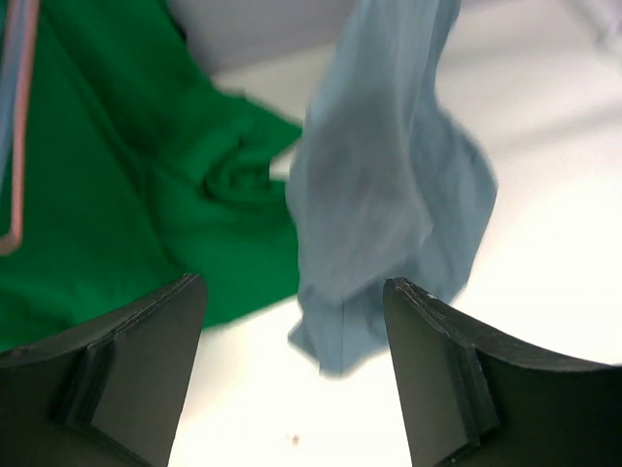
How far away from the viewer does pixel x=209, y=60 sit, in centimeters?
around 64.2 centimeters

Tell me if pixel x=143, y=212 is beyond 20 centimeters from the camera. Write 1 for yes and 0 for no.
1

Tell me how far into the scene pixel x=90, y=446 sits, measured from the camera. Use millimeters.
around 74 millimeters

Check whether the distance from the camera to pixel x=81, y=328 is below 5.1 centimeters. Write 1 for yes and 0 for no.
0

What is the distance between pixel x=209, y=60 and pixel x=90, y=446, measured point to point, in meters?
around 0.676 meters

